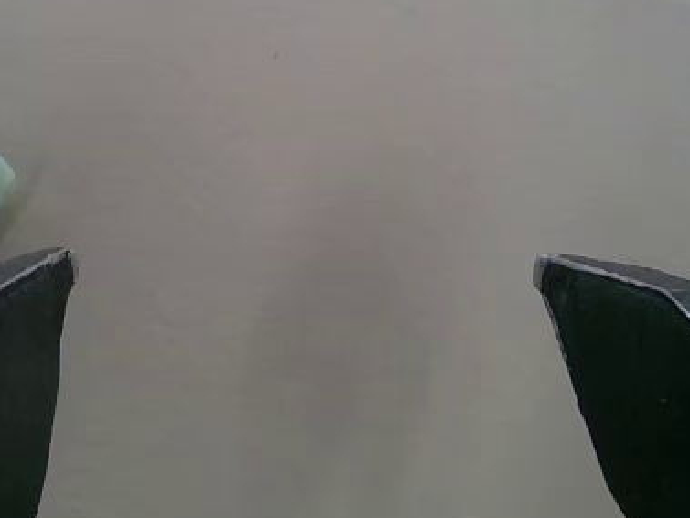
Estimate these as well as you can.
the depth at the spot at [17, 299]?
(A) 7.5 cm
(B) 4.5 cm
(A) 7.5 cm
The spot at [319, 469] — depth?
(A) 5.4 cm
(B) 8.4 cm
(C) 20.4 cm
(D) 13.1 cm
(D) 13.1 cm
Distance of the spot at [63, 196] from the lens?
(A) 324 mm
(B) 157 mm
(B) 157 mm
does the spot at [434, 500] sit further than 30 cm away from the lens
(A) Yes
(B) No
(B) No
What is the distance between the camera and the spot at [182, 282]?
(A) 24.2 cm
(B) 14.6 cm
(B) 14.6 cm
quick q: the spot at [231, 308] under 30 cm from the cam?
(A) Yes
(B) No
(A) Yes
